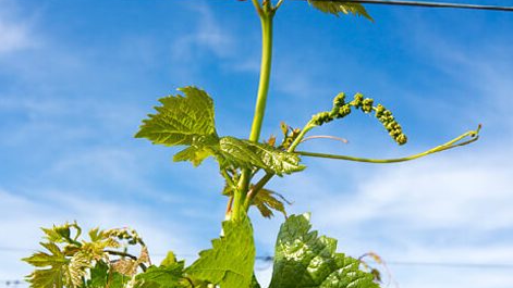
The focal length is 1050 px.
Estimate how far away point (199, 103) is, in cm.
52.7
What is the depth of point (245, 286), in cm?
51.3
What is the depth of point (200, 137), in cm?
52.3
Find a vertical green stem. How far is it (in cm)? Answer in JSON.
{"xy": [263, 75], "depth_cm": 53.6}
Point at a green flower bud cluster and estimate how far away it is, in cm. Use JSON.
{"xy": [365, 108], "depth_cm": 52.5}
